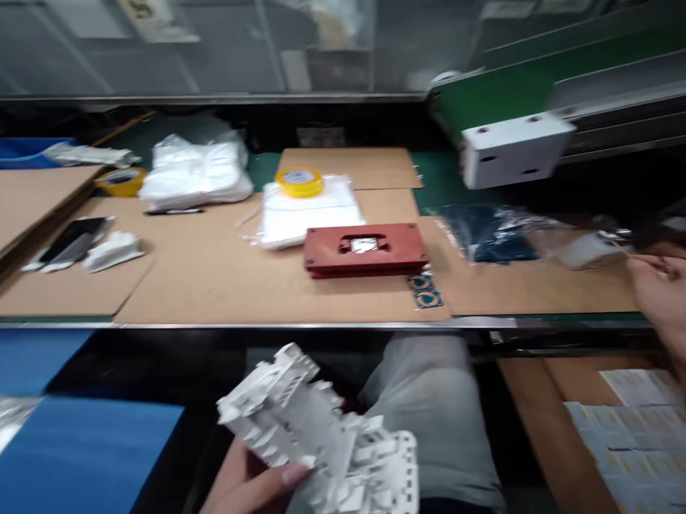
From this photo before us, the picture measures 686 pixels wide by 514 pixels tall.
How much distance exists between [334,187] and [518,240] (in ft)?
1.47

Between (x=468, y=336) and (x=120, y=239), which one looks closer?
(x=120, y=239)

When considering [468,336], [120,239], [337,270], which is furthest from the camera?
[468,336]

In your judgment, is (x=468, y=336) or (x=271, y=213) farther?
(x=468, y=336)

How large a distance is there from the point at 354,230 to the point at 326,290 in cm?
15.2

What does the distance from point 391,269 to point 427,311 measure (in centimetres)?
10.8

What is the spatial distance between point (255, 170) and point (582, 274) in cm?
82.9

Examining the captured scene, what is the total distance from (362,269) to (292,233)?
19.7 centimetres

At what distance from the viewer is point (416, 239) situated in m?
0.40

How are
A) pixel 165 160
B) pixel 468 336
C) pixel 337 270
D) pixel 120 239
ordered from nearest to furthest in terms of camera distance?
1. pixel 337 270
2. pixel 120 239
3. pixel 165 160
4. pixel 468 336

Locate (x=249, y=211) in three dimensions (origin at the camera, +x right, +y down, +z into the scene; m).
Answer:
(-0.215, -0.140, 0.549)

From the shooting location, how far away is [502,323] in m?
0.35

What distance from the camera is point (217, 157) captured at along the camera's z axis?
1.987 ft

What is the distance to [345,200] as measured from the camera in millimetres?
562

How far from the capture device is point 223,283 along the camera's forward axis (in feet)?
1.42

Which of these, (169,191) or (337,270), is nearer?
(337,270)

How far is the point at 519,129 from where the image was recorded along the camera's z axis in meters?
0.27

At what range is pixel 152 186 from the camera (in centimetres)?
55.6

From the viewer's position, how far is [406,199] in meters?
0.56

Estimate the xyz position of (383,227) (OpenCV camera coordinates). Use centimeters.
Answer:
(7.5, -7.1, 41.9)

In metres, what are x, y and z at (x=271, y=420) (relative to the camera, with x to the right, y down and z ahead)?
(-0.058, 0.176, 0.192)

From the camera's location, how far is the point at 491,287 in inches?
15.25

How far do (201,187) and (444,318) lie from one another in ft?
2.04
